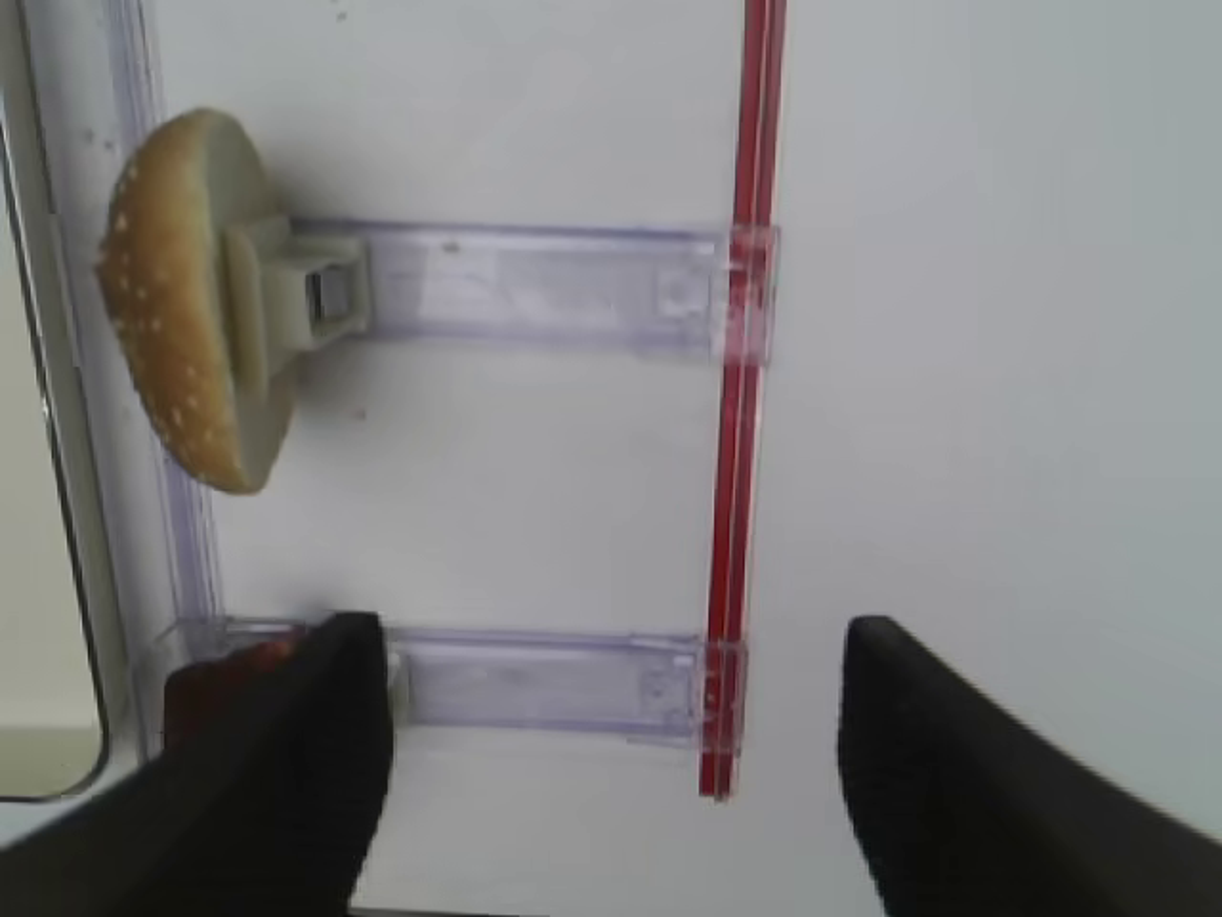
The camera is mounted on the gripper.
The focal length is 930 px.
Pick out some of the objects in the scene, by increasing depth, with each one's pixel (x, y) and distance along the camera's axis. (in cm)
- toy burger bun: [161, 272], 17.9 cm
- red plastic object: [734, 568], 28.1 cm

